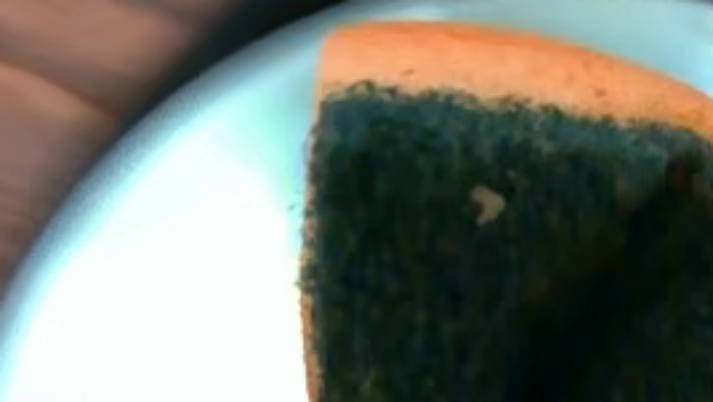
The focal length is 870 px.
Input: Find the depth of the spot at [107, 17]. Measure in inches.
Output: Roughly 6 in from the viewpoint.
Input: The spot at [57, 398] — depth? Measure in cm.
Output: Estimated at 16 cm.
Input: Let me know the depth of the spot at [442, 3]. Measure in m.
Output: It's 0.15 m away.
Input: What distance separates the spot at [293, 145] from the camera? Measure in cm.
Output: I'd estimate 15 cm.
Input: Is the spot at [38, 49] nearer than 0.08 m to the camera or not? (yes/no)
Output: no
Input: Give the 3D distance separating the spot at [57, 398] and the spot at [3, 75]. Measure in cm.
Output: About 6 cm apart.
